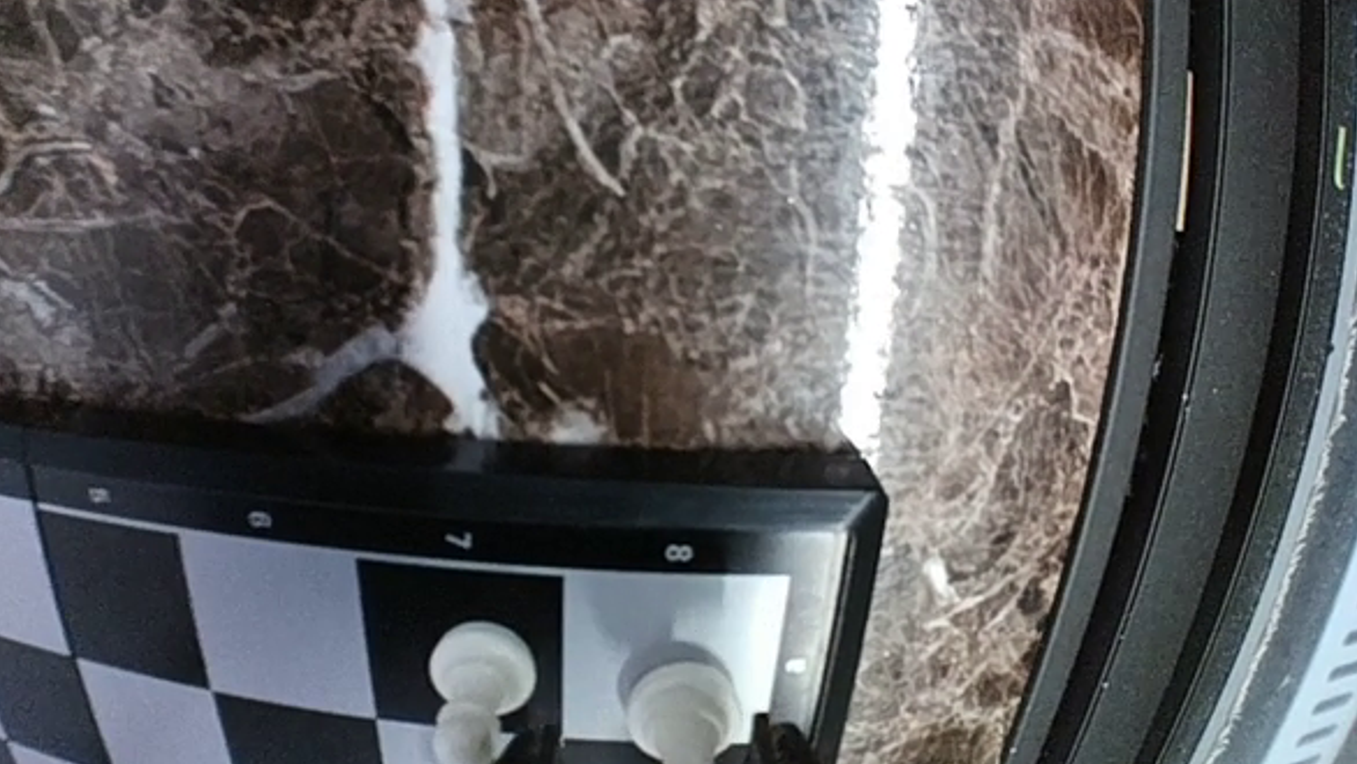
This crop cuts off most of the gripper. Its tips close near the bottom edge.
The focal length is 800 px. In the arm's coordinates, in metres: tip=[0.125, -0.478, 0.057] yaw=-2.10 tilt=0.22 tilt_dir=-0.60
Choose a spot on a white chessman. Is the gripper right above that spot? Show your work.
White chessman: at (686, 718)
Spot straight below the gripper: (653, 670)
Offset right in the picture ≈ 0.005 m
Offset up in the picture ≈ -0.005 m
Picture right, in the arm's axes = (cos(yaw), sin(yaw)) = (cos(-2.10), sin(-2.10)) = (-0.505, -0.863)
Picture up, in the arm's axes = (-sin(yaw), cos(yaw)) = (0.863, -0.505)
Move = offset right × picture right + offset up × picture up = 0.005 × (-0.505, -0.863) + (-0.005) × (0.863, -0.505) = (-0.007, -0.002) m
Goal = tip + move = (0.125, -0.478) + (-0.007, -0.002) = (0.118, -0.480) m
Length of the move = √((-0.007)² + (-0.002)²) = 0.007 m
Lined up (within 0.02 m)? 0.007 < 0.02, so yes
